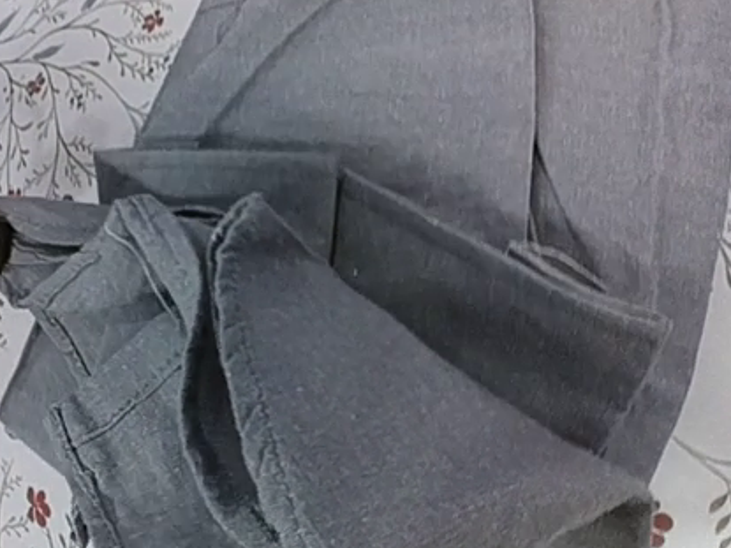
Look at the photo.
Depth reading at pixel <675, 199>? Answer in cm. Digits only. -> 16.5
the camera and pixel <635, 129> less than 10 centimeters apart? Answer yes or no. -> no
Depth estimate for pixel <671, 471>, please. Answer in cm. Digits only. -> 16.2
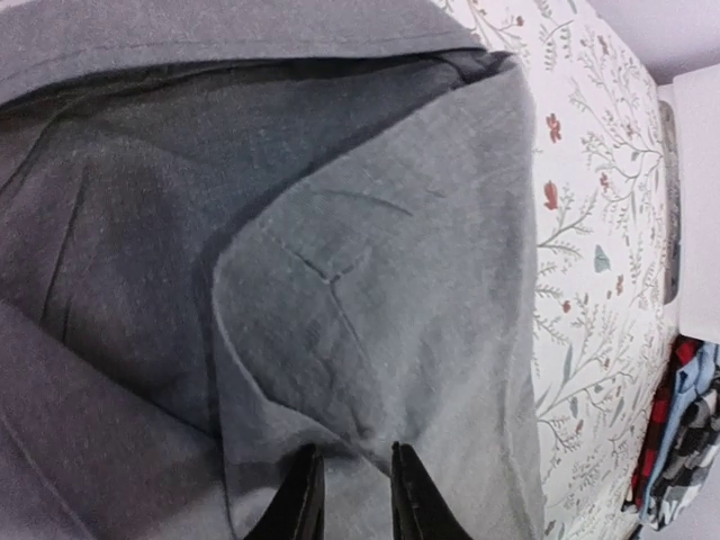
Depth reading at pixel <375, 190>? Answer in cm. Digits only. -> 11.2
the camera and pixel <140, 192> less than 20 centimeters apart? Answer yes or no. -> yes
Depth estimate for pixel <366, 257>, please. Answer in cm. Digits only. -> 11.2
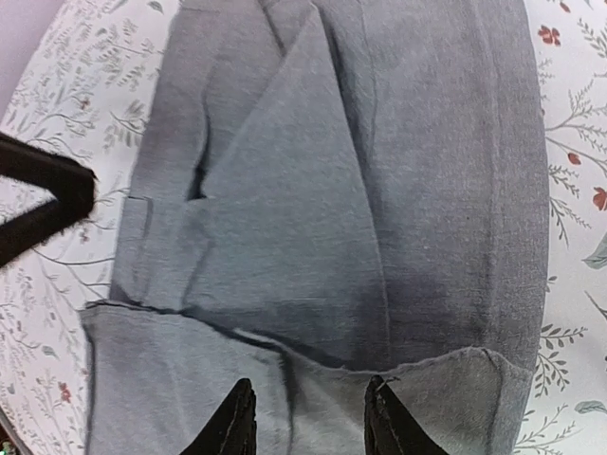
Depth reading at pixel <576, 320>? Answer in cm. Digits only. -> 10.8
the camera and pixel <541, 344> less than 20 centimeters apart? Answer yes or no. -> yes
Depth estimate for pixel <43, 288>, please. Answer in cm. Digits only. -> 21.1
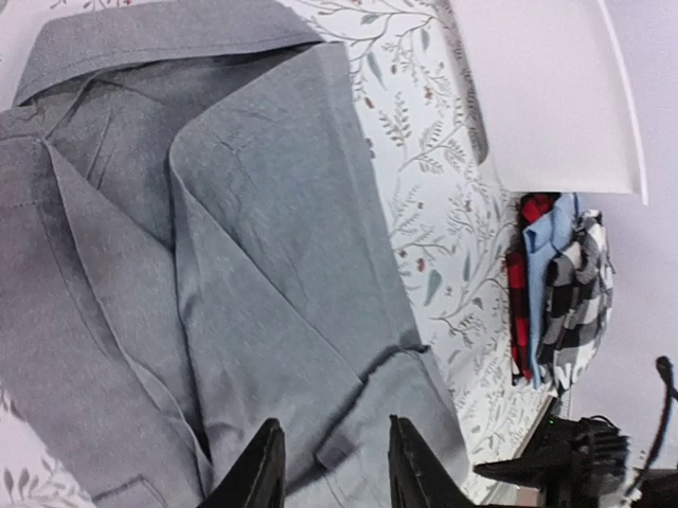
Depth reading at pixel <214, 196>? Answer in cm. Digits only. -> 16.1
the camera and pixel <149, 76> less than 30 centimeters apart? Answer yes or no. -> yes
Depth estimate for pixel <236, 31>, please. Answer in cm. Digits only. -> 17.2
